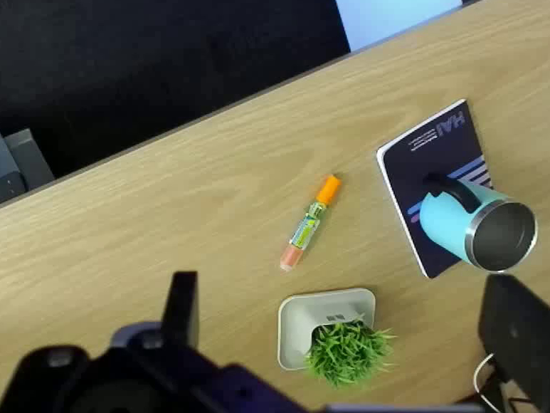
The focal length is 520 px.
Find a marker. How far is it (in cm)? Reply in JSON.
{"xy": [311, 220], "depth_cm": 65.9}
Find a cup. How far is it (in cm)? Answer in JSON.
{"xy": [478, 223], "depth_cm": 60.9}
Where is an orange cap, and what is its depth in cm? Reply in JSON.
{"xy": [326, 194], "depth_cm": 65.0}
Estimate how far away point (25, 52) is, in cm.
128.6
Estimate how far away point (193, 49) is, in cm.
137.5
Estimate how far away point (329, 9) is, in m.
1.425
